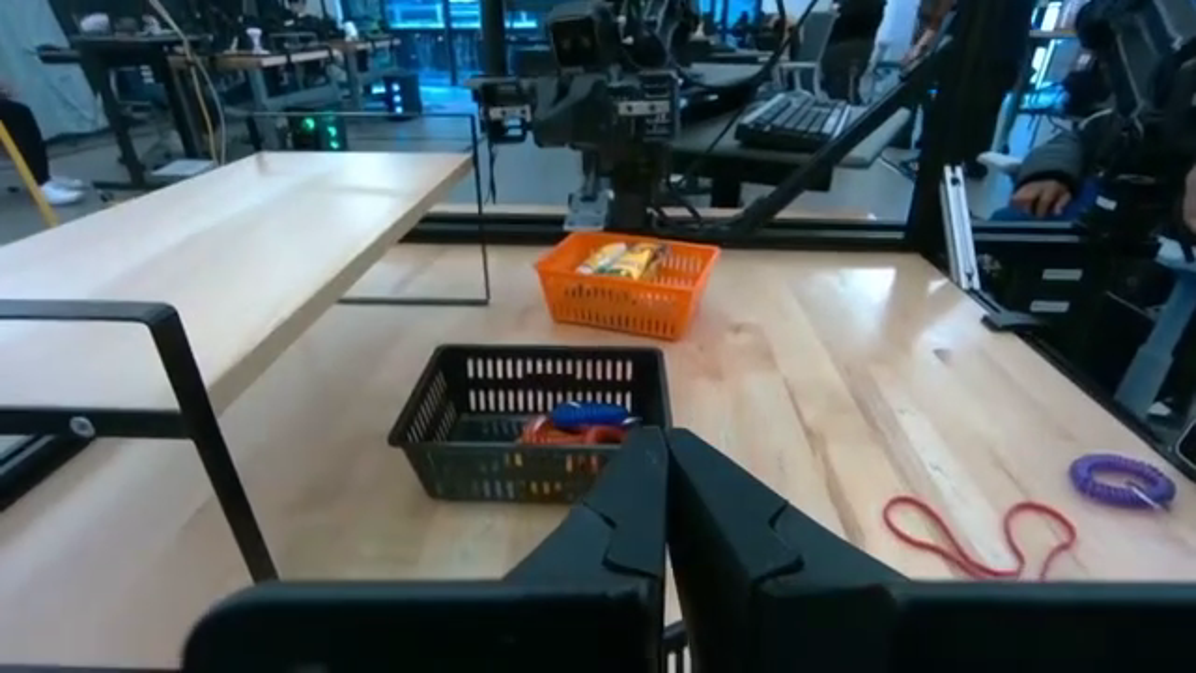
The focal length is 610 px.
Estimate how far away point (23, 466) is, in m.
0.377
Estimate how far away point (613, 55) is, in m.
0.546
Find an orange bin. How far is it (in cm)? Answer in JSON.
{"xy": [638, 307], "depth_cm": 55.0}
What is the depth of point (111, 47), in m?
3.071
